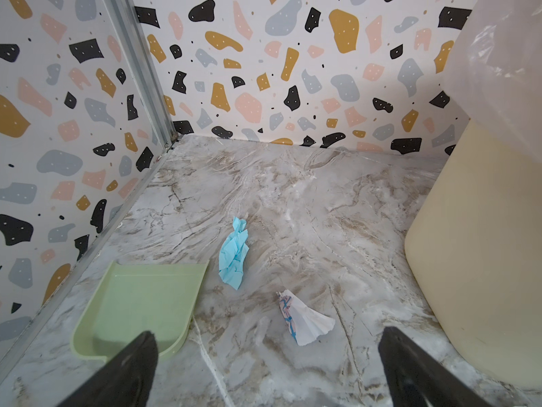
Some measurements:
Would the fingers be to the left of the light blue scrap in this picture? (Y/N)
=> N
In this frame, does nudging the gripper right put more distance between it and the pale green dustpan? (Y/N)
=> Y
